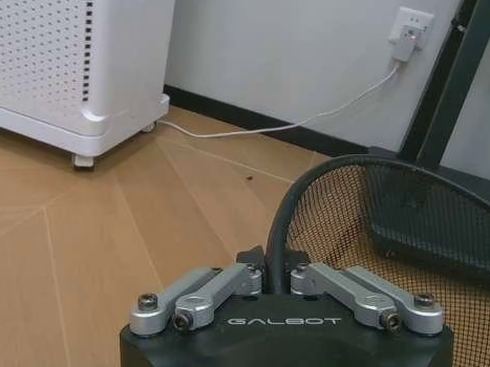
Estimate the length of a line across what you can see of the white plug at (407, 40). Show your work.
Actual span ≈ 8.5 cm
Opposite edges: (400, 60), (414, 26)
Apparent span = √((414 − 400)² + (60 − 26)²) = 37 px
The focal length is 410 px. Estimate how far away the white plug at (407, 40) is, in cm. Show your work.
Distance from the camera = focal length × actual span ÷ apparent span = 410 × 8.5 ÷ 37 = 94.2 cm
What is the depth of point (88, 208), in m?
0.751
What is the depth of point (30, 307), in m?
0.539
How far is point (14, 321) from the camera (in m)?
0.516
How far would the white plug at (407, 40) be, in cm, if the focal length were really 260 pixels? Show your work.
Distance from the camera = focal length × actual span ÷ apparent span = 260 × 8.5 ÷ 37 = 59.7 cm
